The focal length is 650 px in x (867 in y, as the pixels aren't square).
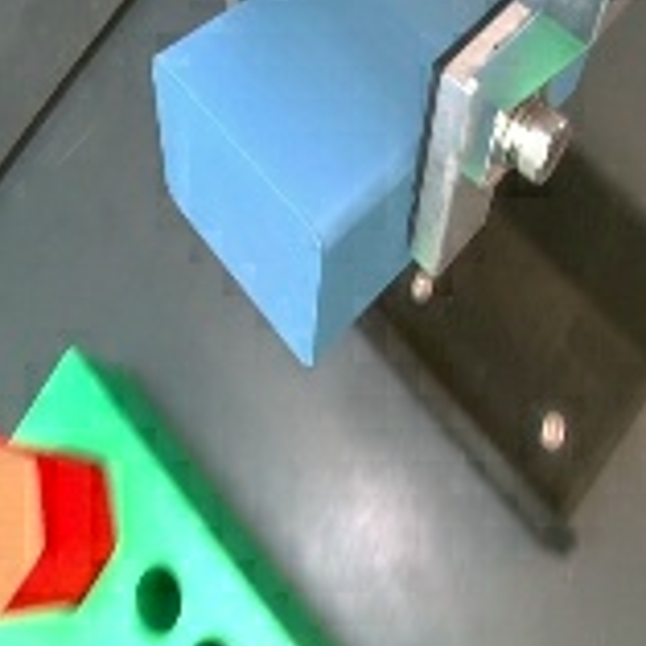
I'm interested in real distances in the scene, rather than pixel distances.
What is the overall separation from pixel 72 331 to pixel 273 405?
0.124m

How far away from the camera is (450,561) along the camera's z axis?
11.67 inches

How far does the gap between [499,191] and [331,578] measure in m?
0.159

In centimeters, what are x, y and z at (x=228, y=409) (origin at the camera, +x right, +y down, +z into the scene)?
(-4.8, 3.3, 33.2)

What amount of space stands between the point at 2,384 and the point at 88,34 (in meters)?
0.163

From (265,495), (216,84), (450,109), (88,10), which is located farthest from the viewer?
(88,10)

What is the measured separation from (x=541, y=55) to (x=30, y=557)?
21.2cm

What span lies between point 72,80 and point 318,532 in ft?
0.835

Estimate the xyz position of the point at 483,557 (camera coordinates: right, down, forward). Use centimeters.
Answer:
(7.1, 7.8, 29.4)

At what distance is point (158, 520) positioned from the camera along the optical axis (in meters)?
0.277

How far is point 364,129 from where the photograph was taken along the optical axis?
129mm

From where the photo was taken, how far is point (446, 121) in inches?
4.49

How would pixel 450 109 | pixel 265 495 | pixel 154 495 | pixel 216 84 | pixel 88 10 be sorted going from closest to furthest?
pixel 450 109 < pixel 216 84 < pixel 154 495 < pixel 265 495 < pixel 88 10

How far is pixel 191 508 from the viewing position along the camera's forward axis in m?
0.277

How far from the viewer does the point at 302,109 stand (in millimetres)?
130

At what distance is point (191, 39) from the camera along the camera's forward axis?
137 mm

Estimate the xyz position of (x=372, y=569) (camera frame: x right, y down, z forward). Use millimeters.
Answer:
(23, 85, 303)

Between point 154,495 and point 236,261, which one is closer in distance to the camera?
point 236,261

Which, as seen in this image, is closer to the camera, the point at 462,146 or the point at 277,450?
the point at 462,146

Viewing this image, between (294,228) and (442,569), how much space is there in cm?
20.9

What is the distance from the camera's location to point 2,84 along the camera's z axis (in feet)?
1.211

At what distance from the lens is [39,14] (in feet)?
1.202

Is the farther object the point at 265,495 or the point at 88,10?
the point at 88,10
